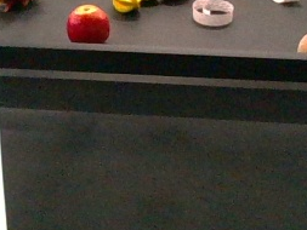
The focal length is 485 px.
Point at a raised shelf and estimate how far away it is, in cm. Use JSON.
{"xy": [236, 36], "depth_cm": 109.0}
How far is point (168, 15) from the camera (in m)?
1.19
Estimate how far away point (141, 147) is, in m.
0.78
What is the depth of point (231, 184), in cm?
71.0
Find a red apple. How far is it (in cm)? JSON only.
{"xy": [87, 24], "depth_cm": 104.3}
